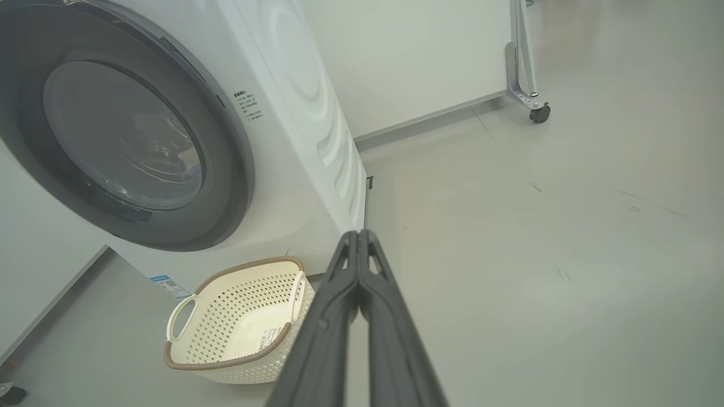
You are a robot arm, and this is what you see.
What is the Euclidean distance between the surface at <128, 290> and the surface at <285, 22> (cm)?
roughly 109.2 centimetres
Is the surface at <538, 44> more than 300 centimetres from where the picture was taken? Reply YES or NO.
NO
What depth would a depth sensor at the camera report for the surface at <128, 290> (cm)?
roughly 101.2 centimetres
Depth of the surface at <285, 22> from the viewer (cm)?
roughly 53.9 centimetres
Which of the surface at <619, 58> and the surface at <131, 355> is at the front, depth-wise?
the surface at <131, 355>
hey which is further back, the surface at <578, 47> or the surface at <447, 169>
the surface at <578, 47>
